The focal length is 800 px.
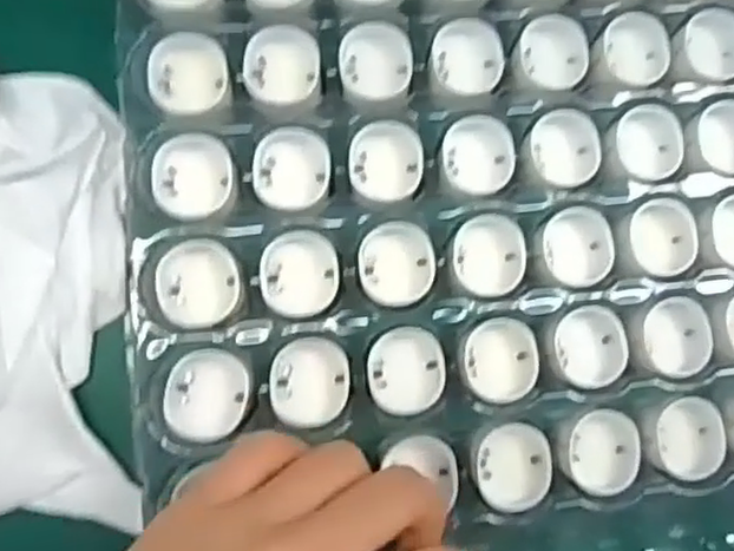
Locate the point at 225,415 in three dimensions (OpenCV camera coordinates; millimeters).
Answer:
(-50, 51, 312)

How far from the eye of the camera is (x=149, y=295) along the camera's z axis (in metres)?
0.302

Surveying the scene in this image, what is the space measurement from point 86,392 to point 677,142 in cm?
25.6

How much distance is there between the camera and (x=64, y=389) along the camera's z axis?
32.9 centimetres

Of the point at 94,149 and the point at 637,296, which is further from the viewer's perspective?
the point at 94,149

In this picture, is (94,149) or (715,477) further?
(94,149)

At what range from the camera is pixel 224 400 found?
315 millimetres

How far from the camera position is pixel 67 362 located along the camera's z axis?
0.332m

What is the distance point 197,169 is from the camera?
0.321 meters

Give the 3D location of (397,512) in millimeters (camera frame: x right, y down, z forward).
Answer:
(11, 72, 252)

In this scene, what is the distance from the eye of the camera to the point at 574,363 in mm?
314

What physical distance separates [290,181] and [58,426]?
126mm

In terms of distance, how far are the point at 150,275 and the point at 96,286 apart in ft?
0.144

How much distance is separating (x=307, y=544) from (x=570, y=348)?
5.22 inches

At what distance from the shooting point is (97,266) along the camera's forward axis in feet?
1.105

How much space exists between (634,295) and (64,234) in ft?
0.741

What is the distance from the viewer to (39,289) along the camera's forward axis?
334mm

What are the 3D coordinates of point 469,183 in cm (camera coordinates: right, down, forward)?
(4.2, -3.8, 31.7)

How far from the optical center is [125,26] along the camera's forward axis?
0.313m

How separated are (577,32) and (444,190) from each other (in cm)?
8.6
